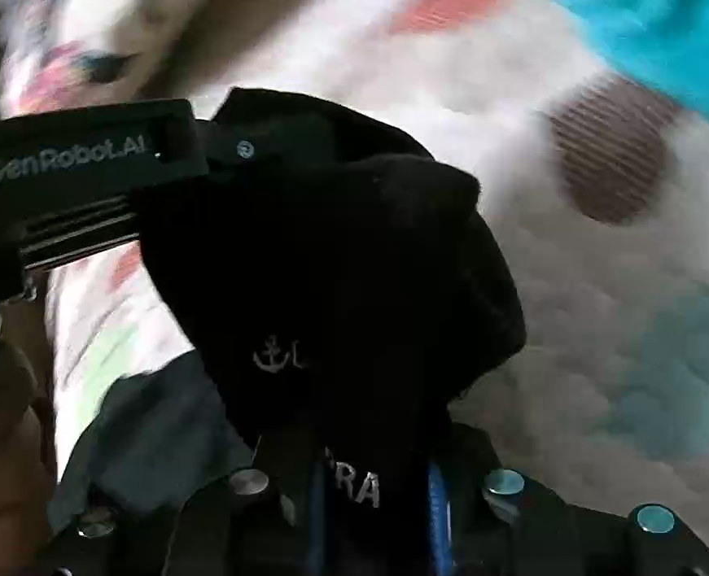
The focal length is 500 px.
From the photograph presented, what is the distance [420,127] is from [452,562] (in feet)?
0.675

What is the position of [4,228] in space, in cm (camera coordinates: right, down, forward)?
(-5.9, -0.9, 6.9)

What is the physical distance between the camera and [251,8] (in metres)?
0.391

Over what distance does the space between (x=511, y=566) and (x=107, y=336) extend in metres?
0.349

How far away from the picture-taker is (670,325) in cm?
13.3

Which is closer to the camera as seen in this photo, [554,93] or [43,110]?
[554,93]

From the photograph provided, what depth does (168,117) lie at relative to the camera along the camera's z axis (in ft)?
0.316

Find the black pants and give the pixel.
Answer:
[358,281]

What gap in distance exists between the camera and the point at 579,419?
0.141 meters

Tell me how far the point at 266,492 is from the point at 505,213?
146mm

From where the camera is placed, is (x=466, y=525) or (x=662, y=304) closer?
(x=466, y=525)

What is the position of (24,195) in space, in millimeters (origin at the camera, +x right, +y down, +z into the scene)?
(-57, -15, 72)

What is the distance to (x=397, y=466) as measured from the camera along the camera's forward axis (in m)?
0.099

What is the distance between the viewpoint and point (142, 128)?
91 mm

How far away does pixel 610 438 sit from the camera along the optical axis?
0.434ft

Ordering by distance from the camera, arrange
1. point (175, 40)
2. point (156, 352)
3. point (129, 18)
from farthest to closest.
point (175, 40)
point (129, 18)
point (156, 352)

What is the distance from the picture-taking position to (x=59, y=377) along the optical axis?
1.231 ft

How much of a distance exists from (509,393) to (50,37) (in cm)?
45.9
